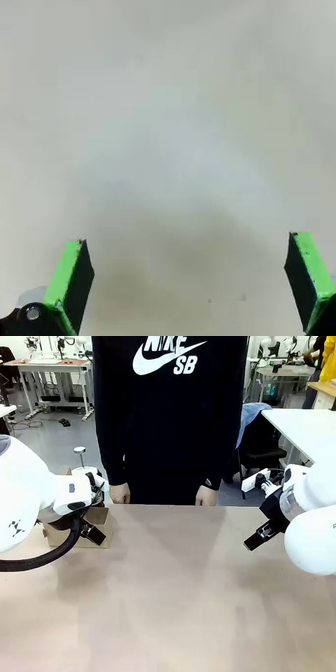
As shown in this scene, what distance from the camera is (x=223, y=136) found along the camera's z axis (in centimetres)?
25.8

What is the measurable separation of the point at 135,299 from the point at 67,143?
123 mm

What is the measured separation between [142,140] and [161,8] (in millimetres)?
106

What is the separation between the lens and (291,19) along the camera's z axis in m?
0.271

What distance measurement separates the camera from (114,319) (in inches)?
9.56

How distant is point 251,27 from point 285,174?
0.400 feet

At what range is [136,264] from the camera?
0.247 meters

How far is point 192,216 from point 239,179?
0.045 metres

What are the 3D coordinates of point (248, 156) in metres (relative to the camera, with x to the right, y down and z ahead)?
(0.060, -0.009, 0.260)

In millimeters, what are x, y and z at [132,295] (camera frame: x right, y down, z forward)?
(-26, 93, 245)

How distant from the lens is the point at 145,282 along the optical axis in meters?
0.247

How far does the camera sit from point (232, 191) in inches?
10.12

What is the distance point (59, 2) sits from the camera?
0.821 feet

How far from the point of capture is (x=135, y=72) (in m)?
0.254

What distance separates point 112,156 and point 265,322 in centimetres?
17.5

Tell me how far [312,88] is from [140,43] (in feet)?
0.473

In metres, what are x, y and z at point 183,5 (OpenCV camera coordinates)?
(0.012, -0.130, 0.261)

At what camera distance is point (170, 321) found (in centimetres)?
24.7
